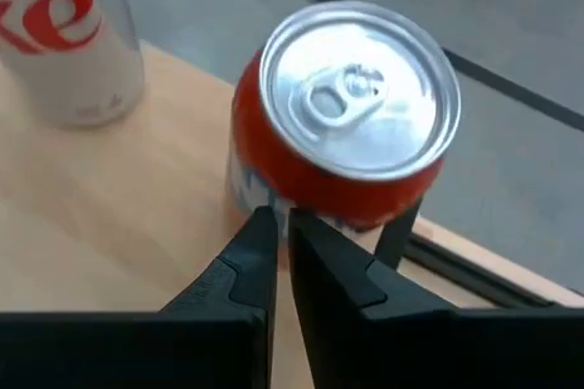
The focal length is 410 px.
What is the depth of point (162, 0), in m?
1.518
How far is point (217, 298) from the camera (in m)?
0.061
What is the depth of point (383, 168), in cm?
10.6
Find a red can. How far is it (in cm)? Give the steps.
Location: (348, 101)
Endpoints: (233, 102), (454, 131)
Size in pixels = √((454 - 233)² + (131 - 102)²) = 223 px
Actual size ≈ 6.3 cm
Distance = focal length · actual size / size in pixels = 410 · 6.3 / 223 = 11.6 cm
